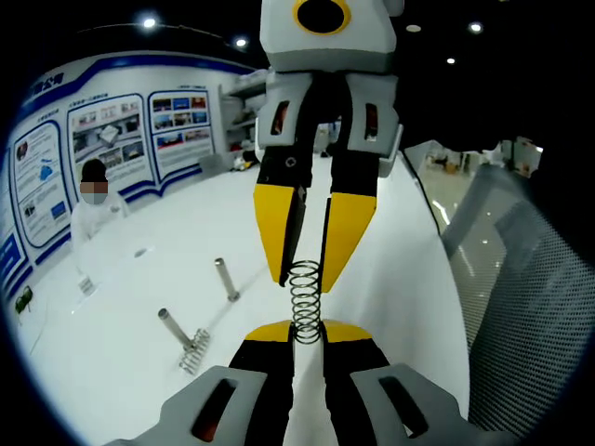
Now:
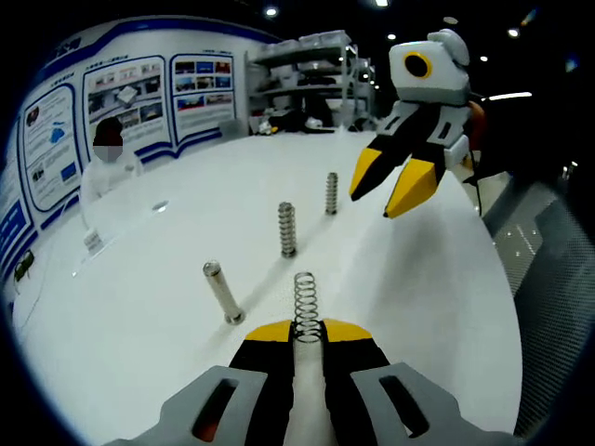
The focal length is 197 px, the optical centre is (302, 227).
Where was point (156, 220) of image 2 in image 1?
[137, 266]
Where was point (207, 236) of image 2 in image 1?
[176, 281]
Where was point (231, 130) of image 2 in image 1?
[211, 165]
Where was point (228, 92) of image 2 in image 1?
[205, 127]
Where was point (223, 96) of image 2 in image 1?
[201, 131]
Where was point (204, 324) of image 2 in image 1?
[170, 351]
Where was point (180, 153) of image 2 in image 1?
[163, 191]
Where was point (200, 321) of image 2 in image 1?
[167, 348]
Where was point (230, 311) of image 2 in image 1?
[184, 341]
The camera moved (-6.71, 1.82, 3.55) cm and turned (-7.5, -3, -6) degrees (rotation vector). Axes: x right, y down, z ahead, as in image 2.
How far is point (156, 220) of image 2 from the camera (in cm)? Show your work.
Same point in image 1: (137, 266)
Lens distortion: too large to triangulate
Estimated depth ≈ 28.3 cm
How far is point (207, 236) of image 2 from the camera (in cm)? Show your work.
Same point in image 1: (176, 281)
Lens distortion: too large to triangulate
Estimated depth ≈ 23.9 cm
